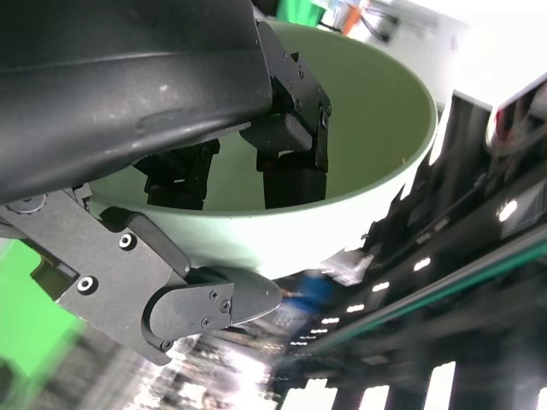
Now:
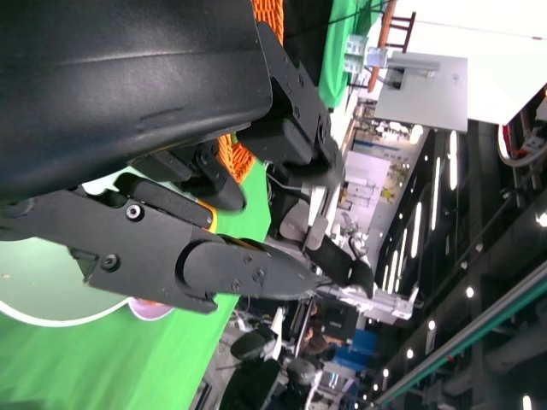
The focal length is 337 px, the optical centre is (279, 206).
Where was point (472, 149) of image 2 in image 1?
[461, 127]
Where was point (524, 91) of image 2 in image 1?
[525, 77]
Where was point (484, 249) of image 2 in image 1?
[442, 229]
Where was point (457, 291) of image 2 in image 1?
[407, 263]
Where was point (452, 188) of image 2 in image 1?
[431, 162]
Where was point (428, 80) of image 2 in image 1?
[422, 41]
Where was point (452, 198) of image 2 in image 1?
[428, 172]
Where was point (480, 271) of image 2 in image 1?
[437, 246]
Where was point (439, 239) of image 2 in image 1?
[405, 210]
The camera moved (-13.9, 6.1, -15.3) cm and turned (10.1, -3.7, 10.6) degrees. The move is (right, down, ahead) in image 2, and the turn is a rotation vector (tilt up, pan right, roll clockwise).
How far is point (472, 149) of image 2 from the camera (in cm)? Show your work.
In image 1: (461, 127)
Lens distortion: small
Without the rotation = (461, 127) rotated by (-10.1, 3.7, -10.6) degrees = (471, 152)
Disparity in y = 152 - 149 = 3 px, too small to triangulate
Estimated depth ≈ 550.9 cm
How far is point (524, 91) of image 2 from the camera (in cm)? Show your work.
In image 1: (525, 77)
Lens distortion: small
Without the rotation = (525, 77) rotated by (-10.1, 3.7, -10.6) degrees = (520, 93)
Disparity in x = 520 - 524 = -4 px, too small to triangulate
Estimated depth ≈ 202.3 cm
